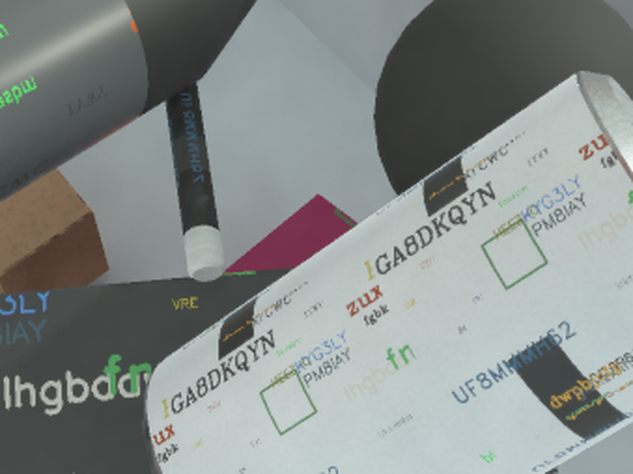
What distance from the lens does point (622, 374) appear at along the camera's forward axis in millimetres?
233

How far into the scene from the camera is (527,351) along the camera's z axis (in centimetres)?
23.2

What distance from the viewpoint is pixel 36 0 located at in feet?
0.94

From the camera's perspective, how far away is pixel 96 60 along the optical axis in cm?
29.5

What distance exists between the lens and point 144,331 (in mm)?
325

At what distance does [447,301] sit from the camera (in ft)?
0.78
